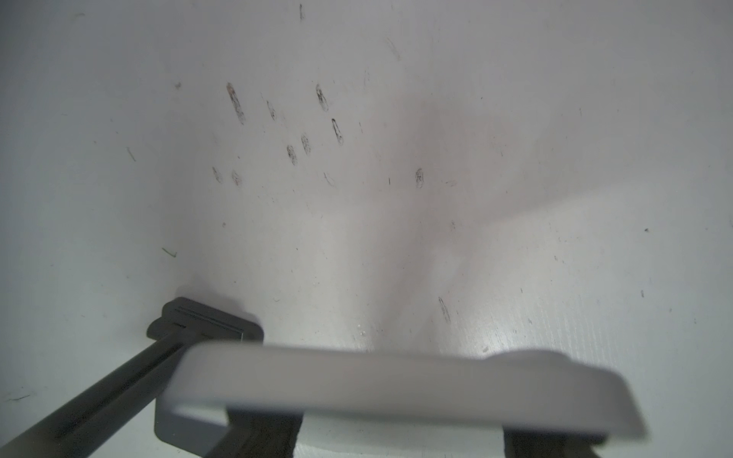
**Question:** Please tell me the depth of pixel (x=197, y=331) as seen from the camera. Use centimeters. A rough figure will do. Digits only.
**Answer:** 17

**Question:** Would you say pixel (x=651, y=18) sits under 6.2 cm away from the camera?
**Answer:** No.

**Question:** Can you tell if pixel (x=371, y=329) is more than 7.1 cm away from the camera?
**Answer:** Yes.

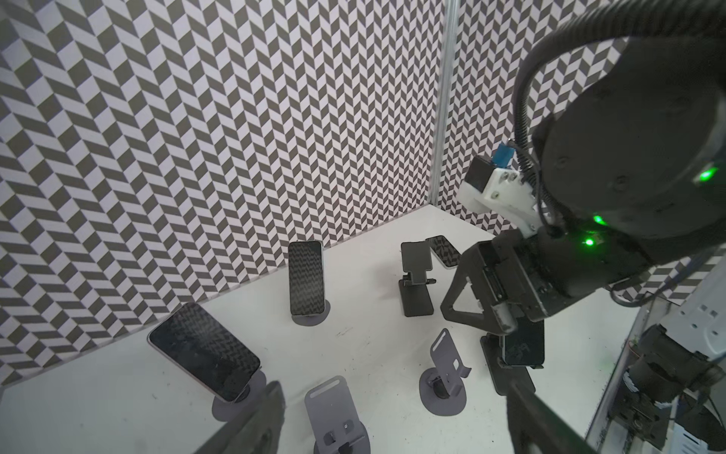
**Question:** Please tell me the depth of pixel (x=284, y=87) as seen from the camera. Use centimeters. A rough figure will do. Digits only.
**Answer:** 56

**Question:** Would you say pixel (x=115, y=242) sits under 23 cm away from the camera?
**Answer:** No.

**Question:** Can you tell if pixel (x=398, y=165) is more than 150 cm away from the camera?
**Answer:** No.

